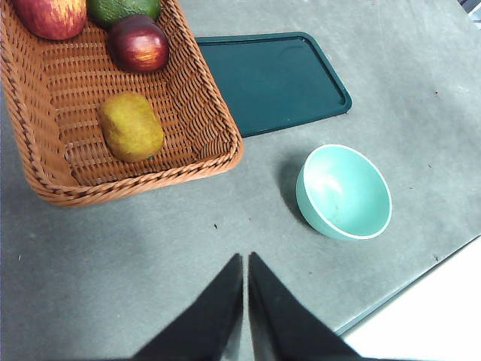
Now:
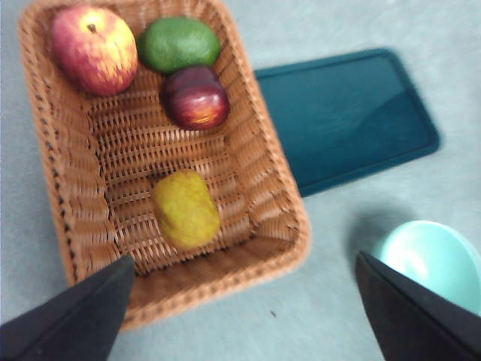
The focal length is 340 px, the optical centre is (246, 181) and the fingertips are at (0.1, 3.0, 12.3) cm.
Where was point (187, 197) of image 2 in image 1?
[133, 109]
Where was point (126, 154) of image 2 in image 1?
[76, 90]
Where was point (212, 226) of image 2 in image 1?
[156, 137]
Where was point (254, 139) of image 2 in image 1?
[192, 77]
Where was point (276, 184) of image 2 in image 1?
[213, 109]
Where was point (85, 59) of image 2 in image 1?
out of view
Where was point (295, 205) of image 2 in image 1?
[230, 123]
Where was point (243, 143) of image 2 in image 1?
[183, 83]
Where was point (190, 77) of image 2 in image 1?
[133, 20]
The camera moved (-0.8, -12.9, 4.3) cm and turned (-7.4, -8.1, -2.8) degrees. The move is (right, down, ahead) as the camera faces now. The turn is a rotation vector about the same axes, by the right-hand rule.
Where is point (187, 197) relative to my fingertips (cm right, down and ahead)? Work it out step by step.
Match in image 1: (133, 109)
Lens distortion: small
With the camera's turn undone = (133, 109) rotated by (7.4, 8.1, 2.8) degrees = (186, 61)
Parallax in y = 61 - 197 = -136 px
Pixels from centre = 61 - 181 = -120 px
Depth = (focal length * move down - pixels from centre * move ahead) / parallax = (340 * (-12.9) - (-120) * 4.3) / (-136) = (-4386 - (-516)) / (-136) = -3870 / (-136) = 28.5 cm
Right of the camera = (x - centre x) * depth / focal length = (187 - 246) * 28.5 / 340 = -4.9 cm
Down from the camera = (y - centre y) * depth / focal length = (197 - 181) * 28.5 / 340 = 1.3 cm
Offset = (right, down, depth) - fingertips = (-4.9, 1.3, 28.5) - (0.1, 3.0, 12.3) = (-5.0, -1.7, 16.2) cm
Between the fingers? no
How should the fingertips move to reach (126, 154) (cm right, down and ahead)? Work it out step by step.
Match in image 1: (76, 90)
Lens distortion: small
With the camera's turn undone = (76, 90) rotated by (7.4, 8.1, 2.8) degrees = (132, 41)
Parallax in y = 41 - 154 = -113 px
Pixels from centre = 41 - 181 = -140 px
Depth = (focal length * move down - pixels from centre * move ahead) / parallax = (340 * (-12.9) - (-140) * 4.3) / (-113) = (-4386 - (-602)) / (-113) = -3784 / (-113) = 33.5 cm
Right of the camera = (x - centre x) * depth / focal length = (126 - 246) * 33.5 / 340 = -11.8 cm
Down from the camera = (y - centre y) * depth / focal length = (154 - 181) * 33.5 / 340 = -2.7 cm
Offset = (right, down, depth) - fingertips = (-11.8, -2.7, 33.5) - (0.1, 3.0, 12.3) = (-11.9, -5.7, 21.2) cm
Between the fingers? no
